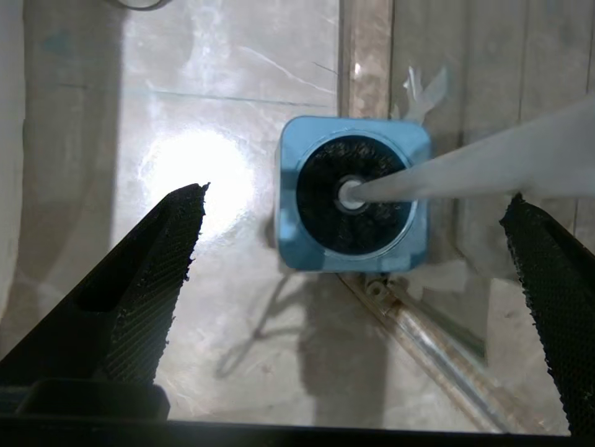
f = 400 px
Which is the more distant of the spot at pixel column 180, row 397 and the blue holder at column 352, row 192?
spot at pixel column 180, row 397
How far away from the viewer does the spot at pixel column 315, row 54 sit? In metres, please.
0.419
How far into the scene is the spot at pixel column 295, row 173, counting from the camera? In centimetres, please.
25.6
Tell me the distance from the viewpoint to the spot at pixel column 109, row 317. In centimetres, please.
7.5
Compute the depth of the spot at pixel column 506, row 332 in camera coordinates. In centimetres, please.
20.3
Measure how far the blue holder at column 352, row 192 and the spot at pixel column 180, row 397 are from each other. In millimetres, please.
325
